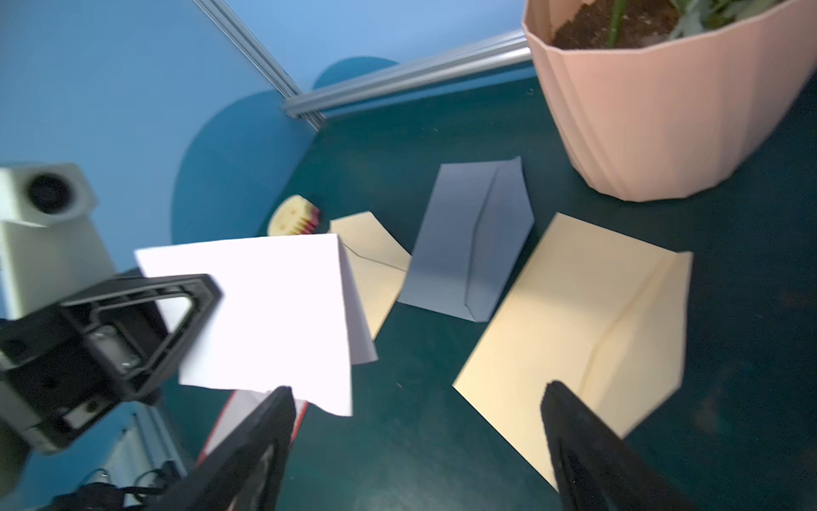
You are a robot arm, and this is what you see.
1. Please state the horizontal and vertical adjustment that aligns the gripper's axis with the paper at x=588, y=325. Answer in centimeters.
Go 17.1cm to the right and 10.2cm down.
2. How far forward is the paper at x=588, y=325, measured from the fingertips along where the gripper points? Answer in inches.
5.9in in the pointing direction.
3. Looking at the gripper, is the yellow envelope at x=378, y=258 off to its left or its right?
Left, that's it.
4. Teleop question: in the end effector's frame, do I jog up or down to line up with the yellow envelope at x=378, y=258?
It's down in the gripper's frame.
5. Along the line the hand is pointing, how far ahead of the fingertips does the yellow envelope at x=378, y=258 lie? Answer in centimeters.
Around 33.4cm forward.
